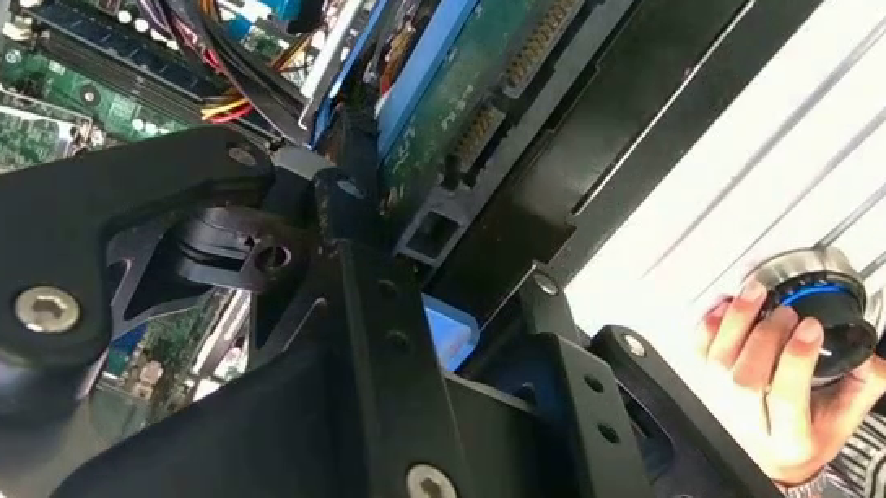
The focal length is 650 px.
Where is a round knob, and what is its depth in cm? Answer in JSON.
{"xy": [810, 295], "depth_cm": 38.7}
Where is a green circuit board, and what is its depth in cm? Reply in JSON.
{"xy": [517, 5], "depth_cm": 10.3}
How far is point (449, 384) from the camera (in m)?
0.087
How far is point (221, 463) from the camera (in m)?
0.063
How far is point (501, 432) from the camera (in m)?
0.084
